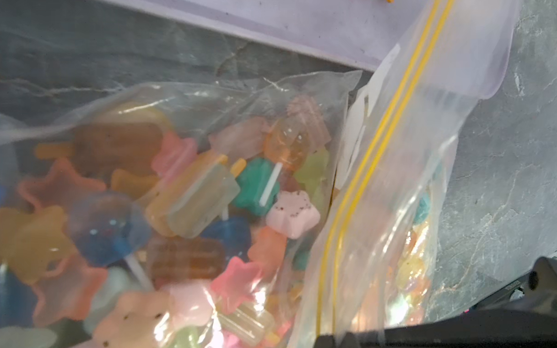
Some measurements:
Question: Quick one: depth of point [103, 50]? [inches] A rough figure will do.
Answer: ~4 in.

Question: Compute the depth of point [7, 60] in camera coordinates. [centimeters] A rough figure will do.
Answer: ~10 cm.

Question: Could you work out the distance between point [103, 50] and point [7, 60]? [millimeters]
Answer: ~24 mm.

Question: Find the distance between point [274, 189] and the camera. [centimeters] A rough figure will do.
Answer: ~14 cm.

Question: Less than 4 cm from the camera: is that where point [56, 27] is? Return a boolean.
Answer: False

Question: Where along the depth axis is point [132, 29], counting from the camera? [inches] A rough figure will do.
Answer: ~5 in.

